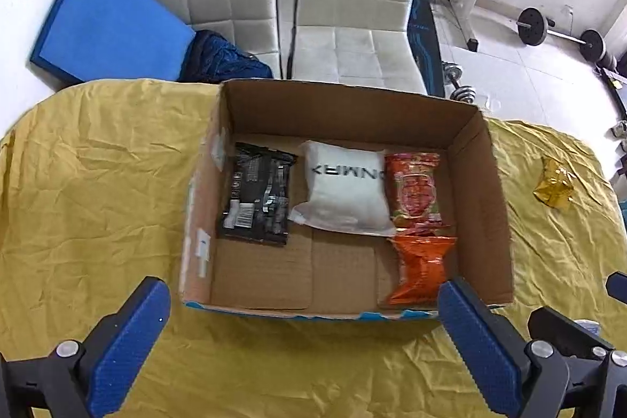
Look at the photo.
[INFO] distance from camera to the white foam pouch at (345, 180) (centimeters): 38
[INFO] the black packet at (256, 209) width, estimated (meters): 0.07
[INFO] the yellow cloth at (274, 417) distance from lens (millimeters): 315
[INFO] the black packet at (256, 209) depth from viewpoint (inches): 16
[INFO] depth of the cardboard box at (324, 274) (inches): 15
